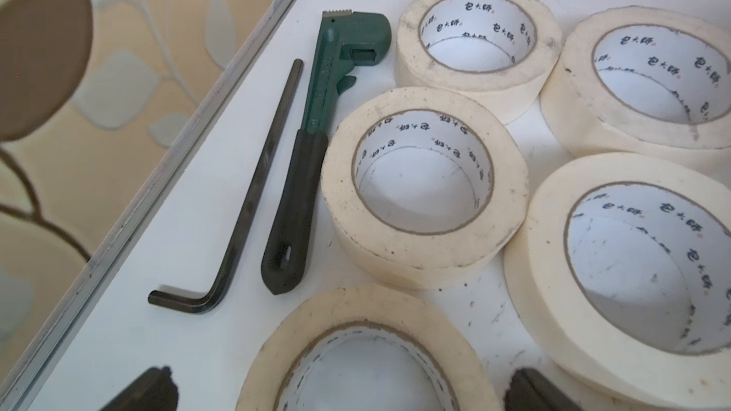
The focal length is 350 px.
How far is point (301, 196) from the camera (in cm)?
22.6
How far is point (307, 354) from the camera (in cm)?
16.5
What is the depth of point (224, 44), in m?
0.354
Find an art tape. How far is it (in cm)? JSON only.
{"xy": [422, 254], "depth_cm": 17.8}
